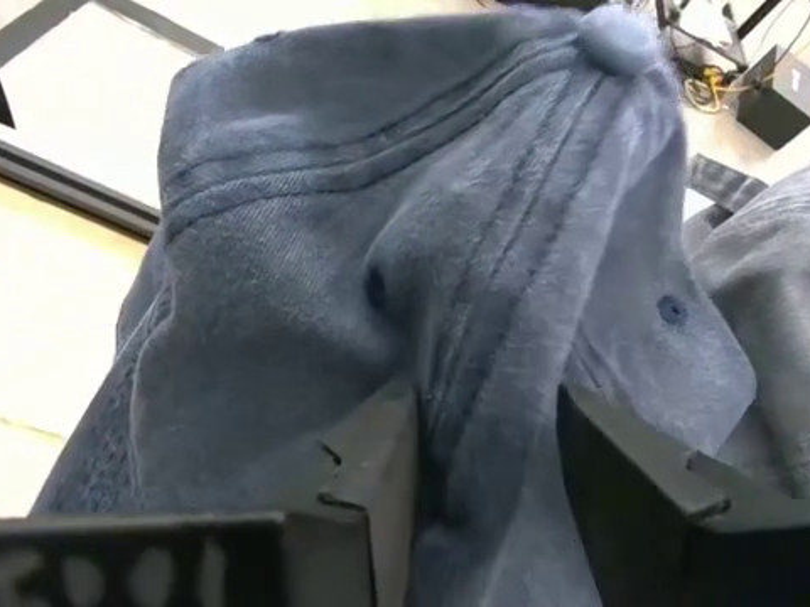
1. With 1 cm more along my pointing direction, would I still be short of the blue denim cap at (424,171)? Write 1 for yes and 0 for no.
1
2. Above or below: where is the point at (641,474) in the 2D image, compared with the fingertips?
below
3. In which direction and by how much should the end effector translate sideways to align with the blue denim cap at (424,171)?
0.015 m left
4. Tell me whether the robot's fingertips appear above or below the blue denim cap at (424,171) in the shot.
below
